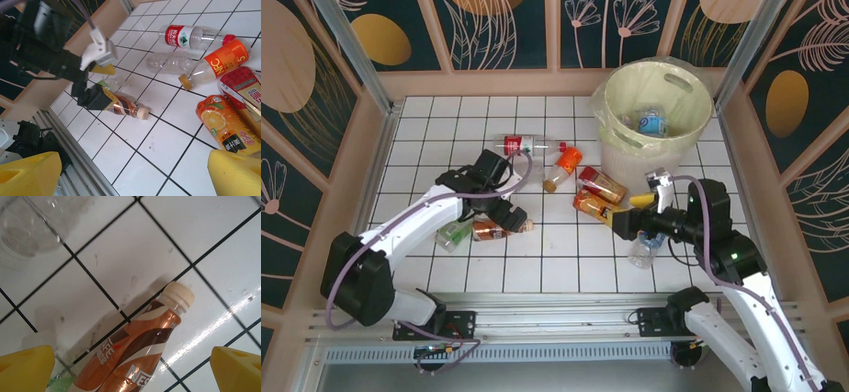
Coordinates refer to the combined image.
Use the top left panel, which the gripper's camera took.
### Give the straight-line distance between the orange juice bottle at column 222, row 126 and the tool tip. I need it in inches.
9.4

